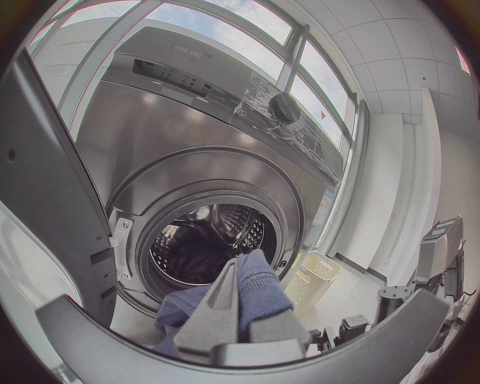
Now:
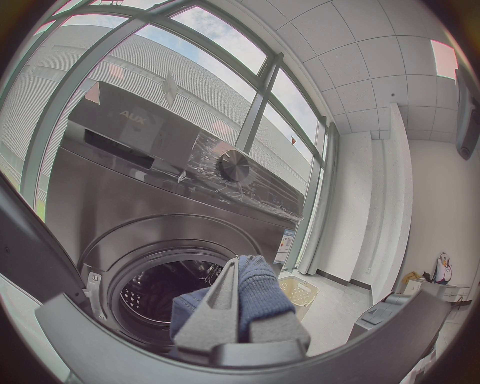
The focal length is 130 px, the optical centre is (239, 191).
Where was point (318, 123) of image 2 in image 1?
[349, 99]
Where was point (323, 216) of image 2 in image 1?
[349, 198]
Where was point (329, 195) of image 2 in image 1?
[357, 177]
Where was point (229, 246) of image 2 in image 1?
[275, 195]
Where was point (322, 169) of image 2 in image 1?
[351, 148]
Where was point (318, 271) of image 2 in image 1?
[337, 254]
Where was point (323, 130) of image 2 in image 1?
[354, 107]
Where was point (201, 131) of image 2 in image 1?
[254, 72]
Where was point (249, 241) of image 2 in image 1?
[294, 192]
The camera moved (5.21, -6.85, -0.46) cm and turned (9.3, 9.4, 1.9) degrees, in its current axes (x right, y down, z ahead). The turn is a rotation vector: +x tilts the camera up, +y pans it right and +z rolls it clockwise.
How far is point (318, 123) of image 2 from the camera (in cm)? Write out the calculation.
In image 1: (349, 99)
Lens distortion: too large to triangulate
Depth by eye ≈ 207.4 cm
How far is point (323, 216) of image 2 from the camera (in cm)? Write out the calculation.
In image 1: (349, 198)
Lens distortion: too large to triangulate
Depth by eye ≈ 186.2 cm
